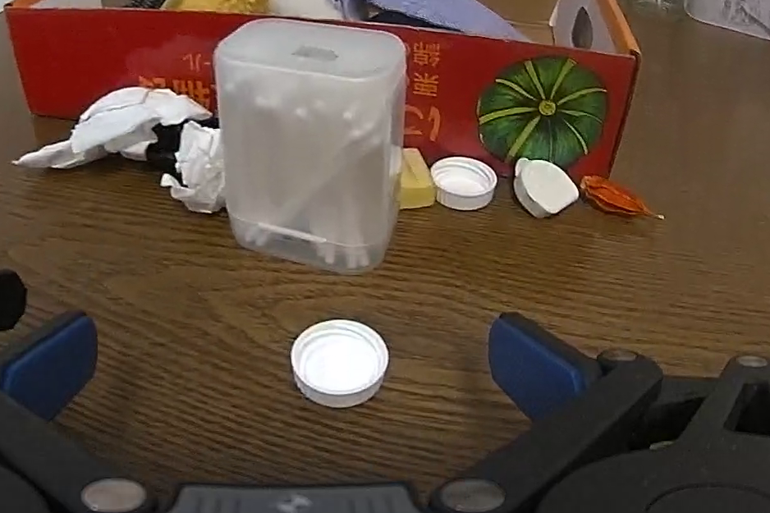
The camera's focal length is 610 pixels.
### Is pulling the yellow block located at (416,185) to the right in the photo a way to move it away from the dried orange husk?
No

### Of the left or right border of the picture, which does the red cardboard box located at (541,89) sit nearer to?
Right

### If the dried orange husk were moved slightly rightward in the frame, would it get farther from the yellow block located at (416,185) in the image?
Yes

